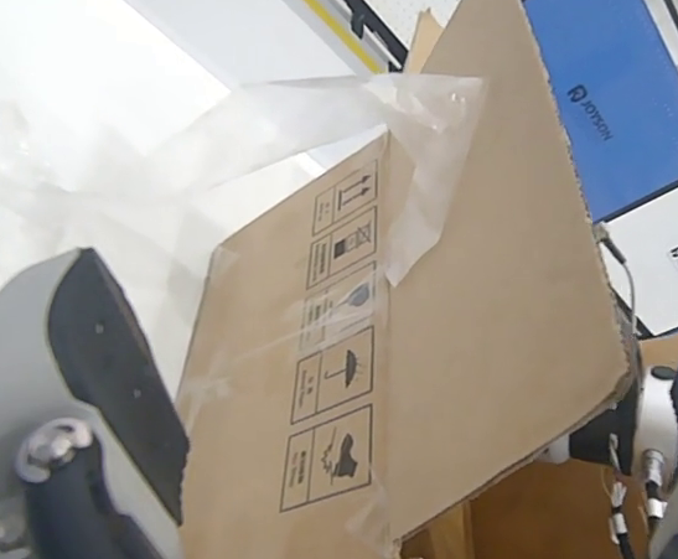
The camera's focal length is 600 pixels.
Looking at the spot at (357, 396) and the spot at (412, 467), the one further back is the spot at (357, 396).
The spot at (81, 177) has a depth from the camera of 0.372 metres.
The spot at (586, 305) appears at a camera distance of 0.133 metres.
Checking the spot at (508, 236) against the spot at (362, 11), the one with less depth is the spot at (508, 236).
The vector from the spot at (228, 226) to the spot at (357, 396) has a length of 0.240 metres.
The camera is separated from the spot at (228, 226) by 0.449 metres.
